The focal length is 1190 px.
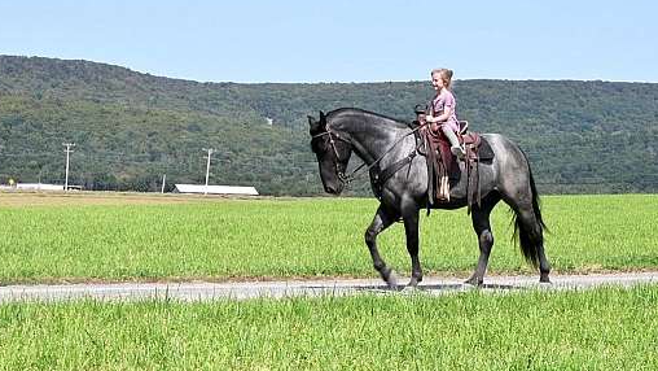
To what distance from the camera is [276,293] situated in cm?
1532

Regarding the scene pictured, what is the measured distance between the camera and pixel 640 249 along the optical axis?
26007 millimetres

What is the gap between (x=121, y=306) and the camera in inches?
461

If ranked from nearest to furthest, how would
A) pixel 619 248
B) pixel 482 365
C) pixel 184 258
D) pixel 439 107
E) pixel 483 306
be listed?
pixel 482 365 → pixel 483 306 → pixel 439 107 → pixel 184 258 → pixel 619 248

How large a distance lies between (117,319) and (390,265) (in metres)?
11.0

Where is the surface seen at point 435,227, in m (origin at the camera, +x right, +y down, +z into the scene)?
(3.22, 1.27, 35.79)

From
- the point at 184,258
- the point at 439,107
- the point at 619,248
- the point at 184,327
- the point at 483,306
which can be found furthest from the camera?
the point at 619,248

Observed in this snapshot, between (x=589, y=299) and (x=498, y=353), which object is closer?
(x=498, y=353)

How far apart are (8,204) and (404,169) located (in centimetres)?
5371

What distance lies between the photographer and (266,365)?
8385mm

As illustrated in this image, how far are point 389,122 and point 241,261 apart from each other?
6.34 metres

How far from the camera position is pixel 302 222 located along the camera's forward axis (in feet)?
131

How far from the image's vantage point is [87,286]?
17.2 m

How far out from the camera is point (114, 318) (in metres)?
11.0

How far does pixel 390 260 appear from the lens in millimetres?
22543

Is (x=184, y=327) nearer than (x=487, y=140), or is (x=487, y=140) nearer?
(x=184, y=327)

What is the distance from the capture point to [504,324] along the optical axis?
1064cm

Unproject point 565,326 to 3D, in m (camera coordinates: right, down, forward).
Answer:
(2.13, 1.26, 10.71)

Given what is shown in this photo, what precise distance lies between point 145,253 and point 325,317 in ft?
43.2

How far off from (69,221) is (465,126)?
26.1 metres

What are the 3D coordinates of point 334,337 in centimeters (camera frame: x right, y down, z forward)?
(5, 124, 969)

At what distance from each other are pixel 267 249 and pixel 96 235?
24.3 ft

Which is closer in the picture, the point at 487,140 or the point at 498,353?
the point at 498,353
